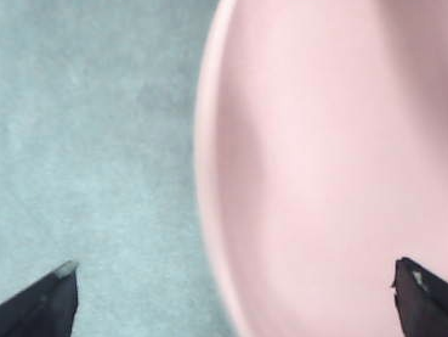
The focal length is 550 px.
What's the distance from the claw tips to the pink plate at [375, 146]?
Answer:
About 13.2 cm
